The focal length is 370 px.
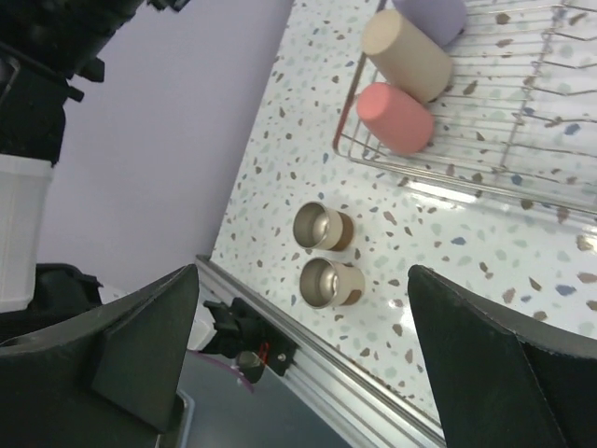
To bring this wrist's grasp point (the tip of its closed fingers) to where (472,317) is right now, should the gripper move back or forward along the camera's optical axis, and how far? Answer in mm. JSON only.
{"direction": "back", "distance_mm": 57}

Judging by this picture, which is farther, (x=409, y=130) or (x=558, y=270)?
(x=409, y=130)

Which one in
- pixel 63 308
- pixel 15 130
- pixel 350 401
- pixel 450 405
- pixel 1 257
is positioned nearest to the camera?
pixel 450 405

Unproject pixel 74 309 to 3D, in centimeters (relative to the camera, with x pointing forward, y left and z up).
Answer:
(41.3, 26.4, -9.1)

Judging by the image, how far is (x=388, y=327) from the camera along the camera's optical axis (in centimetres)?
55.8

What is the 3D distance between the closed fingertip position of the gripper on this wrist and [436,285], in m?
0.05

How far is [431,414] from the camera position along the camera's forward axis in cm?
49.5

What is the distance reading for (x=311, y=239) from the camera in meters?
0.62

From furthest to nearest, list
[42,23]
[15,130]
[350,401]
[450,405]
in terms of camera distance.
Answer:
[350,401] > [15,130] > [42,23] > [450,405]

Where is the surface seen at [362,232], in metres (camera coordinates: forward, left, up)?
(0.617, -0.095, -0.005)

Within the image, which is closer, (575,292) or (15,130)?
(15,130)

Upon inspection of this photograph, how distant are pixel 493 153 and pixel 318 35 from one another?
0.47 meters

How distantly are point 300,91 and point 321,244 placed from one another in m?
0.38

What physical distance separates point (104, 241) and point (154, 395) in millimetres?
754

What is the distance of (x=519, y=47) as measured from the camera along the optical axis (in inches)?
19.48

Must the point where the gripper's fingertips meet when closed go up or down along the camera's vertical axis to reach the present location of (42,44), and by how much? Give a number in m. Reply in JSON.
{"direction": "up", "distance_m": 0.157}

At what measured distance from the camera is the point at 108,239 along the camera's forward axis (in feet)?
2.51

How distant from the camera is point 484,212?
492mm

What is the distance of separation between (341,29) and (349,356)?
61.6 cm

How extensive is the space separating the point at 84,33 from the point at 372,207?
0.45 m

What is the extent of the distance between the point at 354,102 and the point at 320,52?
0.17m

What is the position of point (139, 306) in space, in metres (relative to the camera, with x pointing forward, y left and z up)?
(0.098, 0.045, -0.021)

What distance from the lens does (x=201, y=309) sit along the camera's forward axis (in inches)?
23.88

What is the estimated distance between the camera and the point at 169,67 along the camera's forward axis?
28.90 inches

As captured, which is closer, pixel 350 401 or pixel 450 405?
pixel 450 405

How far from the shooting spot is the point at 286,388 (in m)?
0.67

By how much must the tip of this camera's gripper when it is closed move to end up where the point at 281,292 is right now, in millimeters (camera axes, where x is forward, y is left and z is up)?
(570, 47, -105)
